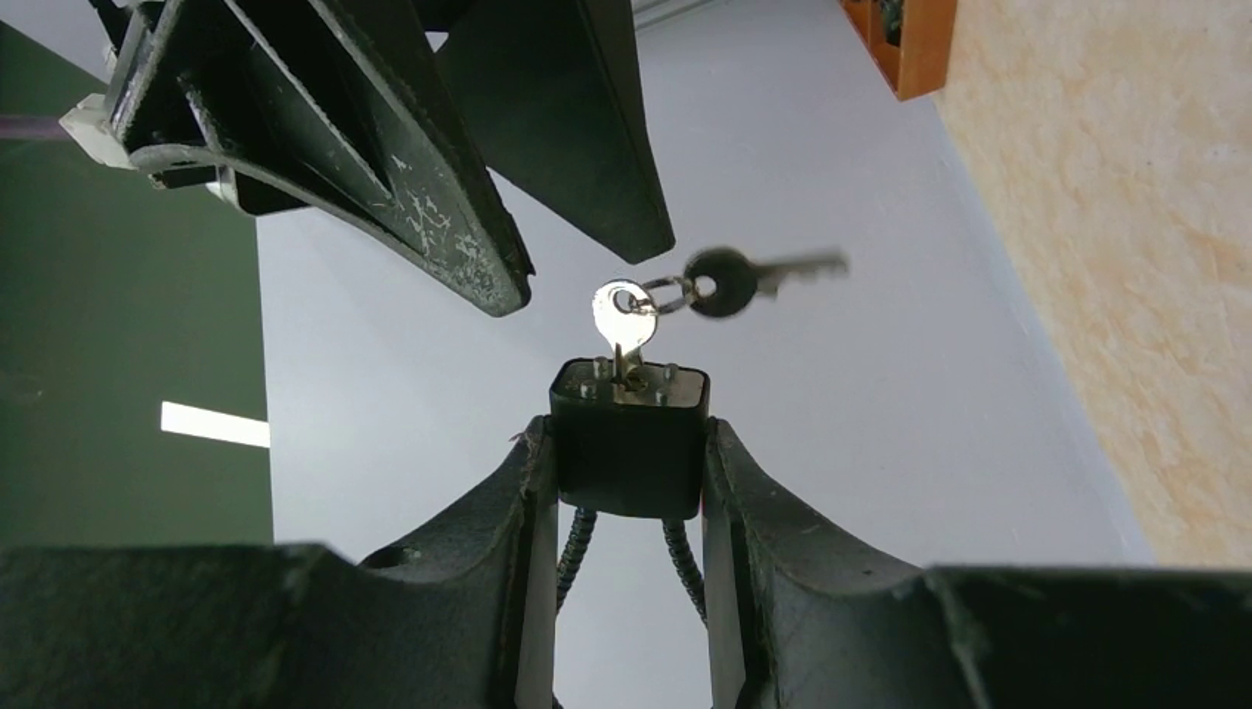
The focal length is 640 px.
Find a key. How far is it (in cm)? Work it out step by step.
Location: (614, 294)
Edges: (614, 281), (642, 363)
Apparent size = sqrt((642 - 614)^2 + (363 - 281)^2) = 87 px
True size ≈ 1.8 cm
Depth = focal length * true size / apparent size = 640 * 1.8 / 87 = 13.2 cm
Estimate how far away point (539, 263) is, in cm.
81.8
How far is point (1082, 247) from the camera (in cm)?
51.1
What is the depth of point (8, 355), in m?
1.763
